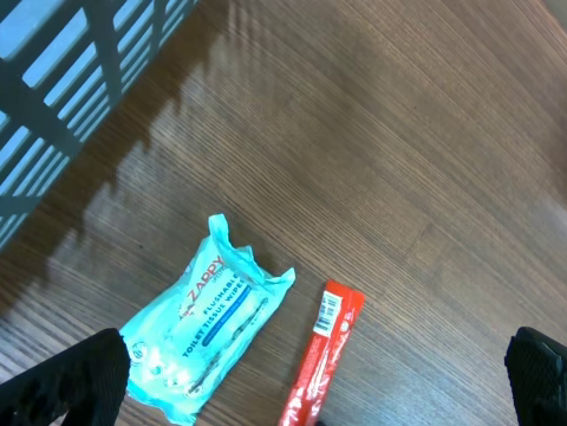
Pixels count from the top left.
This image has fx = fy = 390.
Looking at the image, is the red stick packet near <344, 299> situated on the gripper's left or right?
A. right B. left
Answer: A
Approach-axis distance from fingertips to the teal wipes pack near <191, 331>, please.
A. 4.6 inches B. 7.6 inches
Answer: A
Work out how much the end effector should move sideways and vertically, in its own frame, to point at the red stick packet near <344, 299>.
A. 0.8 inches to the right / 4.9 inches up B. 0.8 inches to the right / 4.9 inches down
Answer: B
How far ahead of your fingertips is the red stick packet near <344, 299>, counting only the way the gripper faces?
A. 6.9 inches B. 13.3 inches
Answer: A
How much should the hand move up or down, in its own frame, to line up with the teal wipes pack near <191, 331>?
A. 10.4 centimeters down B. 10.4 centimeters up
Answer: A
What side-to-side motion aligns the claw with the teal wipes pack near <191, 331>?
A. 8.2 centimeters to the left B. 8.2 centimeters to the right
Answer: A
